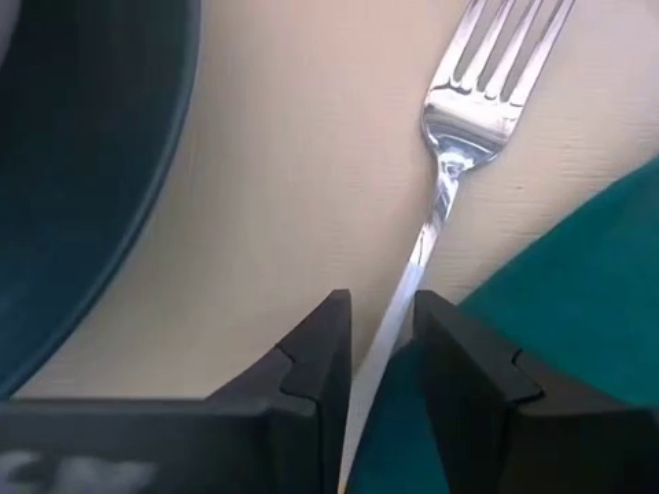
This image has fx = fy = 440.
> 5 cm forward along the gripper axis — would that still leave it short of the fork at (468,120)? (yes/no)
no
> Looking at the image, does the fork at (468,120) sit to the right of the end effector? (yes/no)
yes
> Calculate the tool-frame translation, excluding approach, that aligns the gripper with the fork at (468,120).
right: 2.5 cm, then up: 4.5 cm
